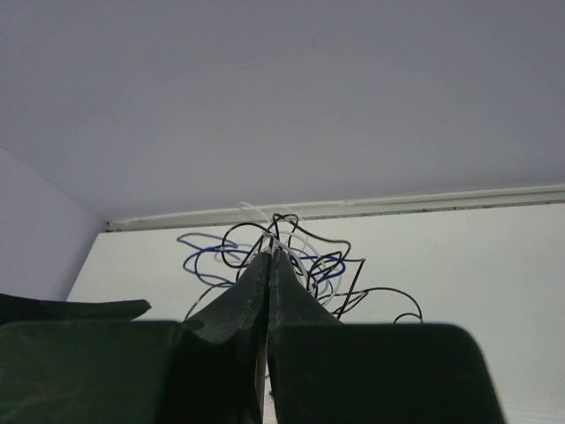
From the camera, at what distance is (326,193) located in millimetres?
679

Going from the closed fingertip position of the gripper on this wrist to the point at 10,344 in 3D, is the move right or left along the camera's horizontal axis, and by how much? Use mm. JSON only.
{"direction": "left", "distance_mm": 21}

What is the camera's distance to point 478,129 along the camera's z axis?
0.493 m

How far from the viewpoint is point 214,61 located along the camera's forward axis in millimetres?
461

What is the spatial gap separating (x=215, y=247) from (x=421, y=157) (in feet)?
1.397

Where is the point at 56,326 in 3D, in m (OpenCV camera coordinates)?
(-0.023, 0.011, 0.034)

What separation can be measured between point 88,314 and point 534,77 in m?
0.532

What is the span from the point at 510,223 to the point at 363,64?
0.350 m

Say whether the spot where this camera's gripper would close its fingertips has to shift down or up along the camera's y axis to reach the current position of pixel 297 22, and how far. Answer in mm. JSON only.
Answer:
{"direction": "up", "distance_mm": 241}

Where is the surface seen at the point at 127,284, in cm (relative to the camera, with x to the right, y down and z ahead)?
(-33.4, 15.0, 73.9)

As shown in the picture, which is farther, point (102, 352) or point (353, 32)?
point (353, 32)

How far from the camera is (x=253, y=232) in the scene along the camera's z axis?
71.2 centimetres

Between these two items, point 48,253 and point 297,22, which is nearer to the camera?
point 297,22

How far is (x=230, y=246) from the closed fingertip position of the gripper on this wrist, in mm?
572

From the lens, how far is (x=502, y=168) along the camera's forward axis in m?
0.550

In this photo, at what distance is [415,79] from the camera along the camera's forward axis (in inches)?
17.38

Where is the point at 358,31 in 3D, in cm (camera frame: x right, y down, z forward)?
(8.6, -21.1, 40.0)

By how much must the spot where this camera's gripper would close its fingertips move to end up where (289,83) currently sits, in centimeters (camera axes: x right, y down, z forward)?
(1.2, -19.8, 32.6)

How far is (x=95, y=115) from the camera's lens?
58.1cm

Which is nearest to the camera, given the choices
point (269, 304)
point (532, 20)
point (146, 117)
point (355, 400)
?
point (355, 400)

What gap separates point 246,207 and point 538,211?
0.526 meters

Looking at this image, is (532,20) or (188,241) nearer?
(532,20)

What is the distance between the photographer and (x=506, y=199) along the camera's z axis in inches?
22.76

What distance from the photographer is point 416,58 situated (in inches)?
16.43

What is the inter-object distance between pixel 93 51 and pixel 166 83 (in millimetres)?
102

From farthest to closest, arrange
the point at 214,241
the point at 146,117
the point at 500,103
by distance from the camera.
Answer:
the point at 214,241 → the point at 146,117 → the point at 500,103

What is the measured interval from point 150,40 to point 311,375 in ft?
1.678
